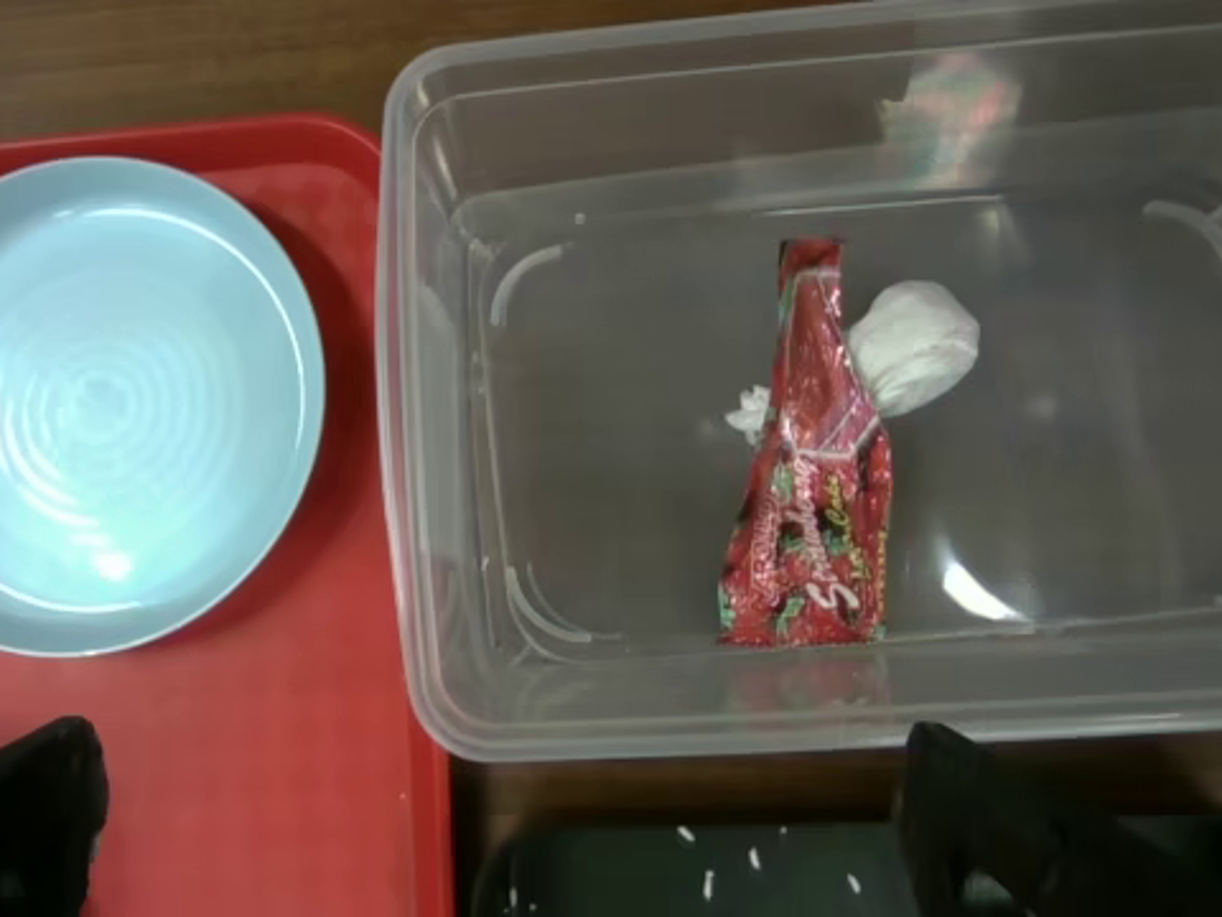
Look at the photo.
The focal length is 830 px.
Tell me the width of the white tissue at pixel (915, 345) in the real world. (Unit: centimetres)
4.4 centimetres.
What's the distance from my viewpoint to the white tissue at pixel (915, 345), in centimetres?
26.8 centimetres.
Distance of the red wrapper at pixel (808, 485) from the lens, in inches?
10.5 inches.
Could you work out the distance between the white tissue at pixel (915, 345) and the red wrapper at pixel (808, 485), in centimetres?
5.8 centimetres.
